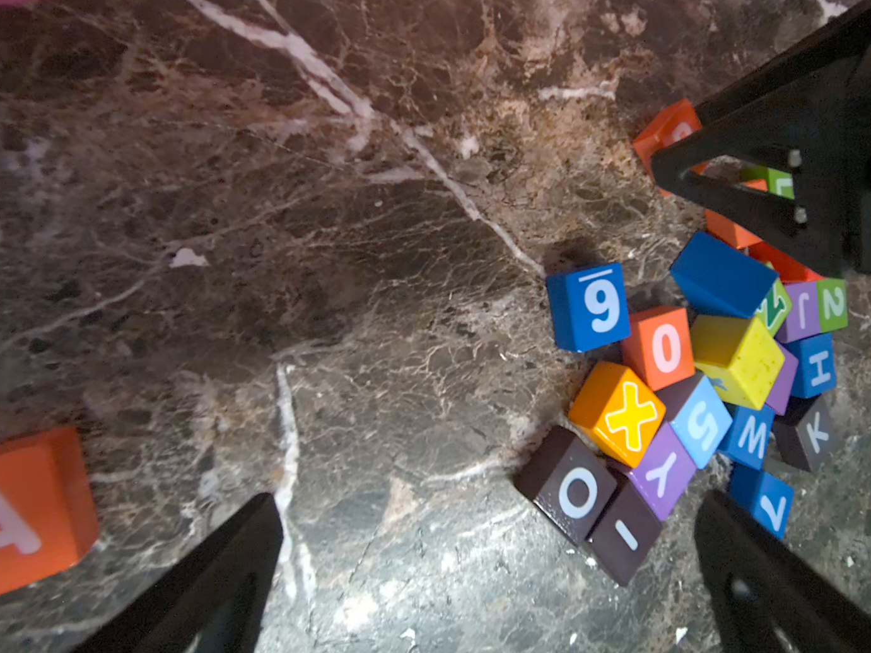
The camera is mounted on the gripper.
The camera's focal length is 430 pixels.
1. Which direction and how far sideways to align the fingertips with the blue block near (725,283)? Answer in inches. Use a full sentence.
Centering the tool tip on the blue block near (725,283) calls for a sideways translation of 4.5 inches right.
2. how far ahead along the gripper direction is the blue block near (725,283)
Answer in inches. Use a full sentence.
The approach depth from the fingertips to the blue block near (725,283) is about 4.5 inches.
